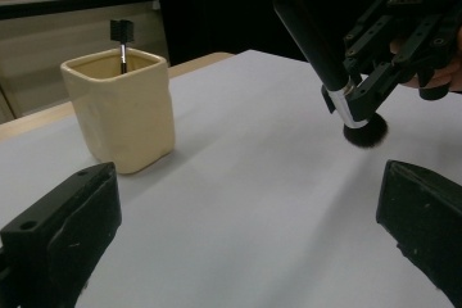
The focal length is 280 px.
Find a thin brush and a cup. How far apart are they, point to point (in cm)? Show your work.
Thin brush: pixel (121, 26), depth ≈ 29.8 cm
Cup: pixel (121, 102), depth ≈ 24.7 cm
Difference in the image plane ≈ 9.3 cm
Depth difference = 29.8 − 24.7 = 5.1 cm
Distance = √(difference in the image plane² + depth difference²) = √(9.3² + 5.1²) = 10.6 cm
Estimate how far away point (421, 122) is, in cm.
39.0
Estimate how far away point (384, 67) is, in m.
0.193
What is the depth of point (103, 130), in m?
0.260
